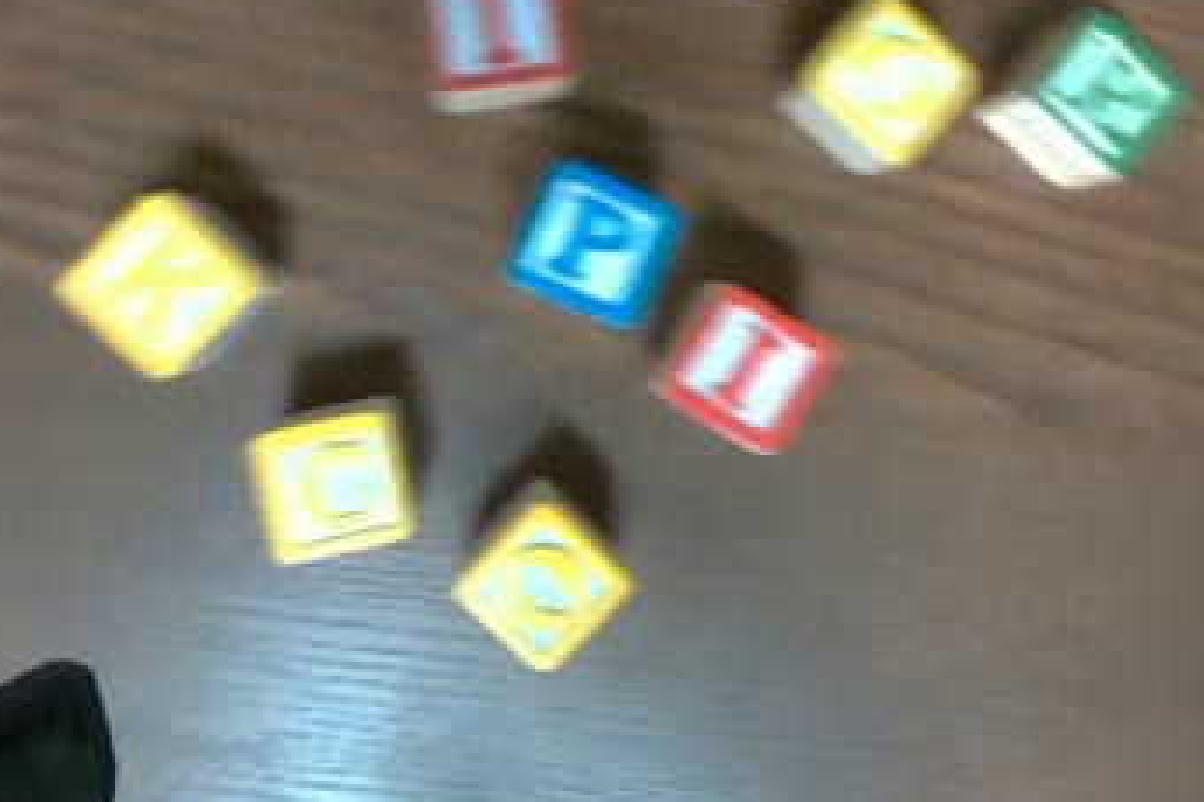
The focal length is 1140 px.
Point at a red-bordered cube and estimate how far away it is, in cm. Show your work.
Position in the image: (754, 358)
Edge pixels: (684, 333), (808, 405)
Span in the image = sqrt((808 - 684)^2 + (405 - 333)^2) = 143 px
Physical span ≈ 3.4 cm
Distance = focal length * physical span / span in the image = 1140 * 3.4 / 143 = 27.1 cm
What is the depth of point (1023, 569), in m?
0.307
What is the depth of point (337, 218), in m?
0.279
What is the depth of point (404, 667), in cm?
28.7
